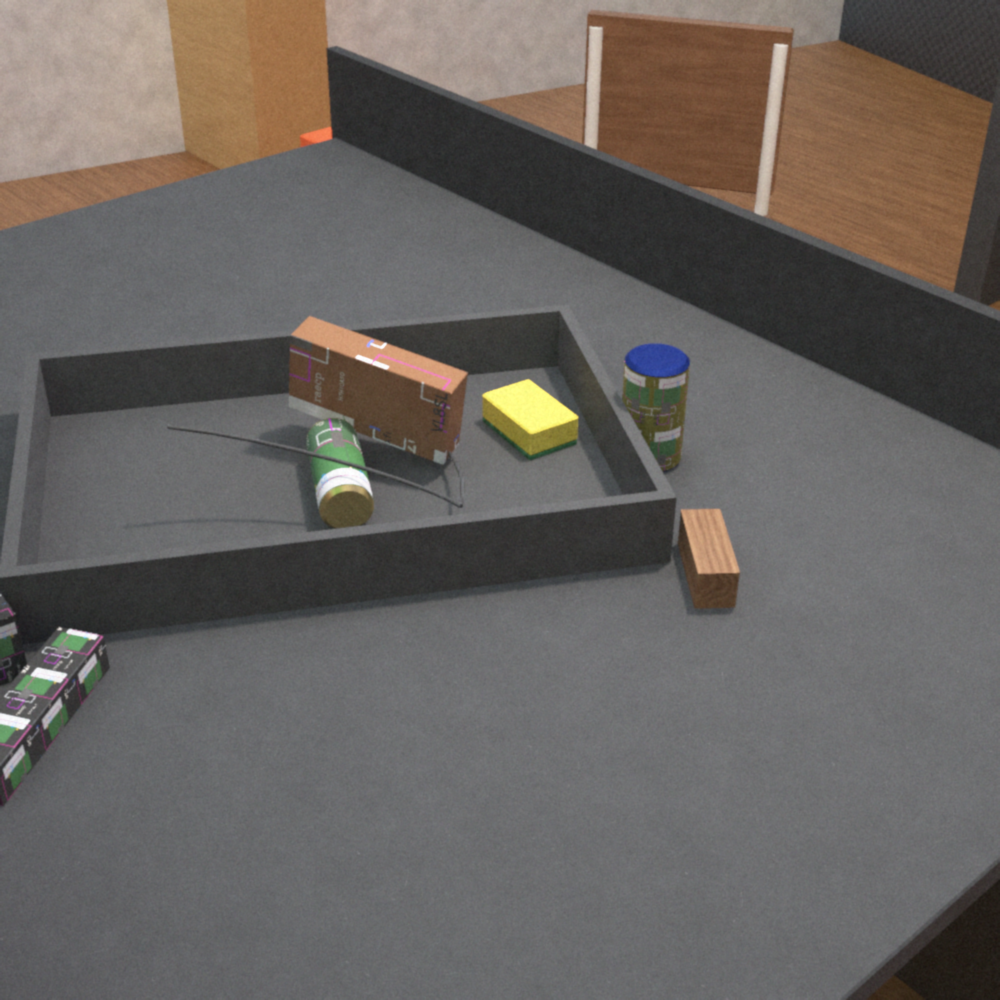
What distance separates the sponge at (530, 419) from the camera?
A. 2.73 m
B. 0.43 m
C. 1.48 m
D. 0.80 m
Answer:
C
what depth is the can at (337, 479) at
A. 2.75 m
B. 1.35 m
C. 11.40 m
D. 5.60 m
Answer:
B
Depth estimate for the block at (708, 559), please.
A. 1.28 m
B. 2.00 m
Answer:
A
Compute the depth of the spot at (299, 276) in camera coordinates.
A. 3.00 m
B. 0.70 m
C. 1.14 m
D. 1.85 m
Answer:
D
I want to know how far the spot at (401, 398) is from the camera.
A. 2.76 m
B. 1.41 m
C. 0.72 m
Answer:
B
